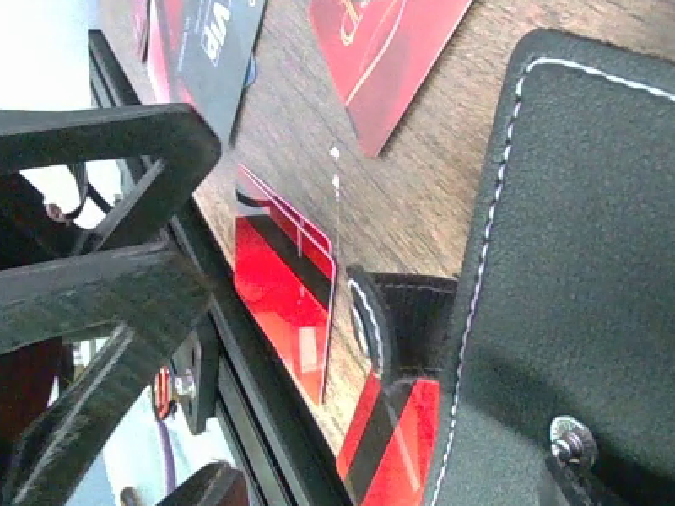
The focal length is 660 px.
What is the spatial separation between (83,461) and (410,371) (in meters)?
0.07

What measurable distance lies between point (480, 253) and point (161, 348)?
0.07 meters

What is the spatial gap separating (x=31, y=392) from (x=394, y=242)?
100 millimetres

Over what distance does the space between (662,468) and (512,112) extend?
0.05m

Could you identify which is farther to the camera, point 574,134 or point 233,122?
point 233,122

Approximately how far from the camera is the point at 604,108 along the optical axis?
0.07 m

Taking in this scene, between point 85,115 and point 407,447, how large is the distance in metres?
0.11

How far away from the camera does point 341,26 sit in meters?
0.17

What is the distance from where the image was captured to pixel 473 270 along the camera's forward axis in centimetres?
9.7

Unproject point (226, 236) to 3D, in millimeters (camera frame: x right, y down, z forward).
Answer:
(-48, -7, 292)

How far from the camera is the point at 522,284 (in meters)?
0.09

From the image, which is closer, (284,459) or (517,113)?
(517,113)

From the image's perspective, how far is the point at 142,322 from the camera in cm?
12.2

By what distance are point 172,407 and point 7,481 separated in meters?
0.26

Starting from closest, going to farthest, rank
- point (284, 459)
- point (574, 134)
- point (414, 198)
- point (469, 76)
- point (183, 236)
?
1. point (574, 134)
2. point (469, 76)
3. point (414, 198)
4. point (284, 459)
5. point (183, 236)

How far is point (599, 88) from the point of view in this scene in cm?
7.4

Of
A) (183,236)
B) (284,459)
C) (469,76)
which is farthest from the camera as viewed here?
(183,236)

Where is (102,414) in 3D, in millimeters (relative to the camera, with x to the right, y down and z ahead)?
(-46, 32, 131)

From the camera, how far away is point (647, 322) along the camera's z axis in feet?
0.24

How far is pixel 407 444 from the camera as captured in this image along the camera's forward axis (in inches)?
6.59

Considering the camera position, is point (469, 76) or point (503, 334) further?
point (469, 76)

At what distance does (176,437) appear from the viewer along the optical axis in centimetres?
41.4

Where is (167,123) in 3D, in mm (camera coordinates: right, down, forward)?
(-39, -30, 156)
